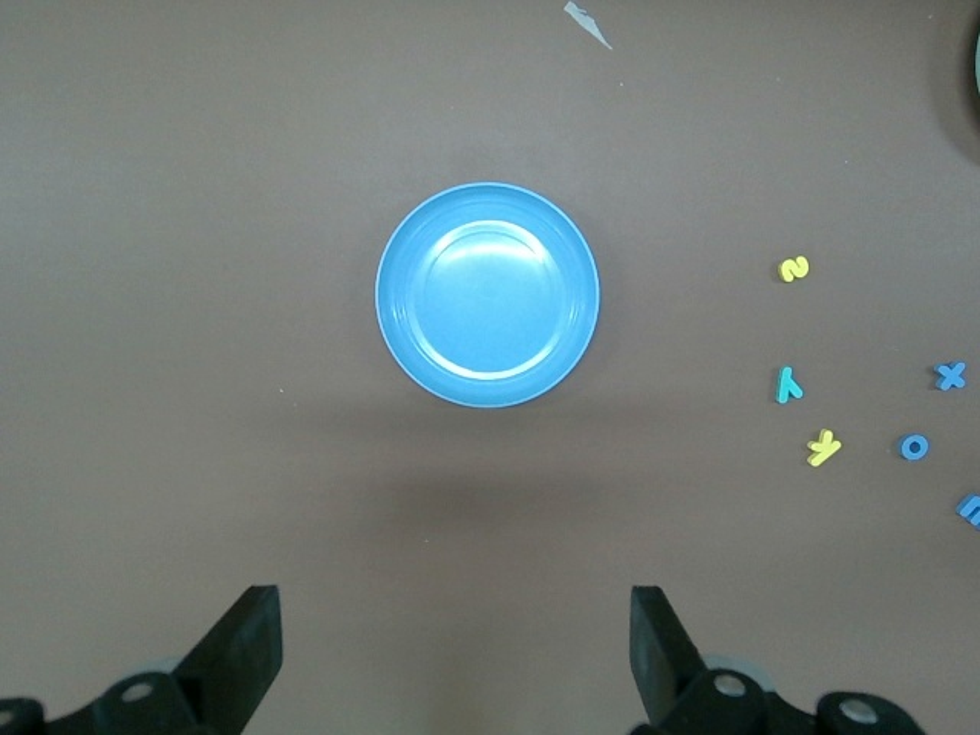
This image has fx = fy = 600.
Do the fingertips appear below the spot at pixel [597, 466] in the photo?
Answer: Yes.
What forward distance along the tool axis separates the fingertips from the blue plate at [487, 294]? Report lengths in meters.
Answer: Still 0.386 m.
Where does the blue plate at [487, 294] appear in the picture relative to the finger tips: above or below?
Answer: In the picture, the blue plate at [487, 294] is above the finger tips.
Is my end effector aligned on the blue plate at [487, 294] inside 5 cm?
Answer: no
